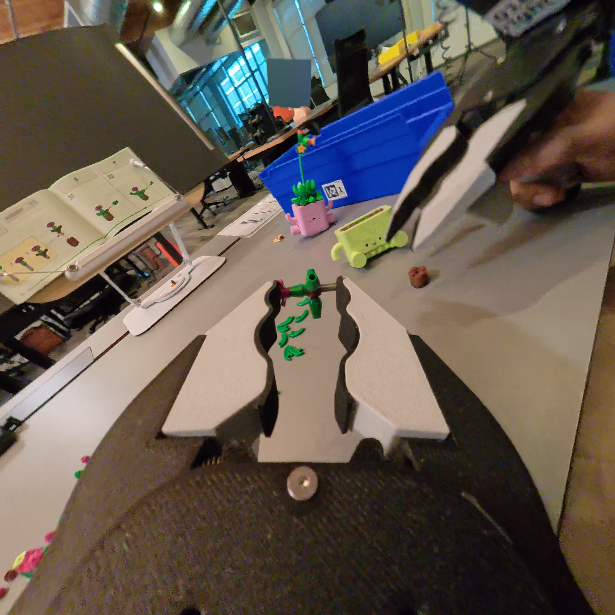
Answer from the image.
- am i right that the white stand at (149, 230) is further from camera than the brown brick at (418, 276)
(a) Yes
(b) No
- (a)
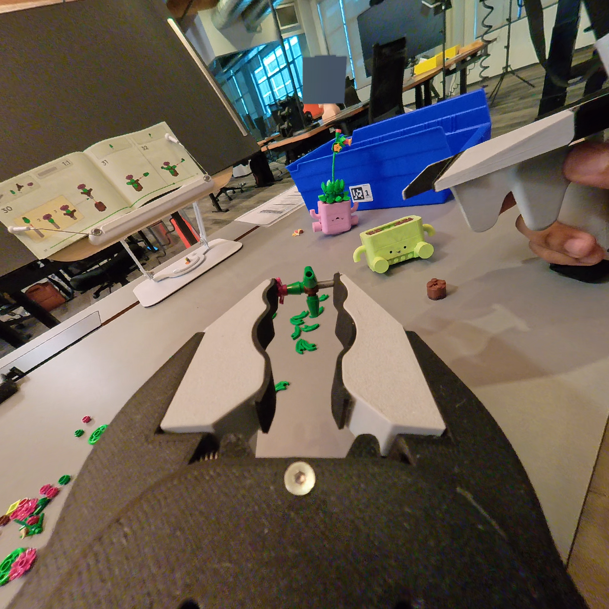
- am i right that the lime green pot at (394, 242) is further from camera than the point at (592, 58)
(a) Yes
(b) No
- (b)
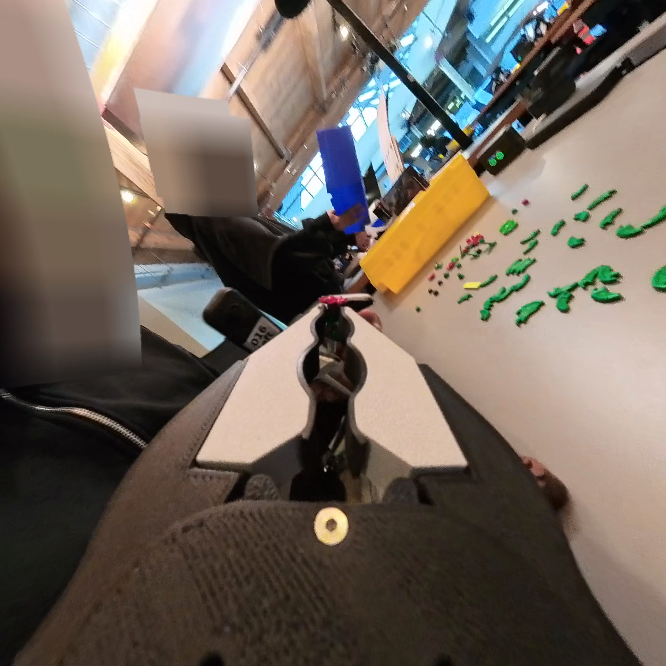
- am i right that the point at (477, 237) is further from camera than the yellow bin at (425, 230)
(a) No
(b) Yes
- (a)
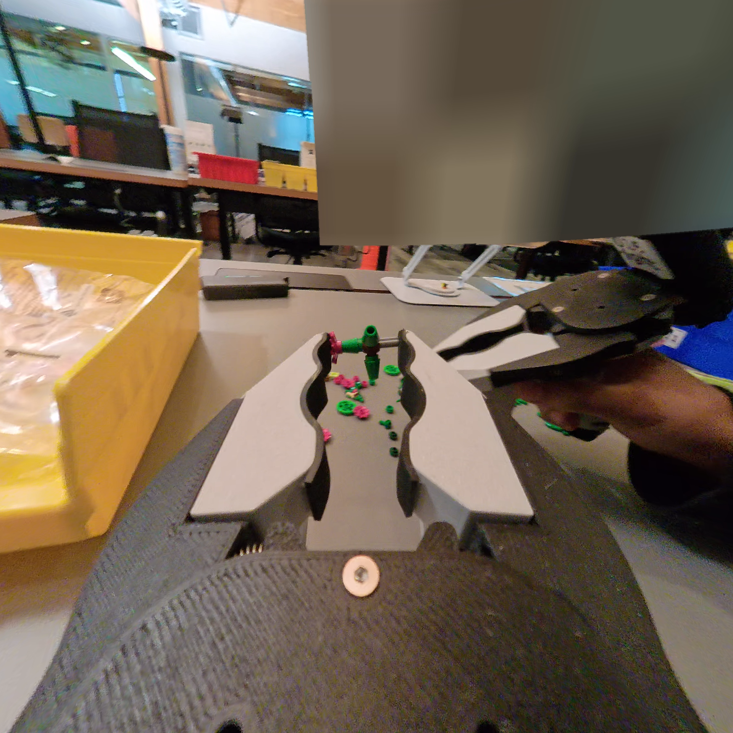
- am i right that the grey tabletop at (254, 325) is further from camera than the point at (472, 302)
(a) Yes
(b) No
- (b)
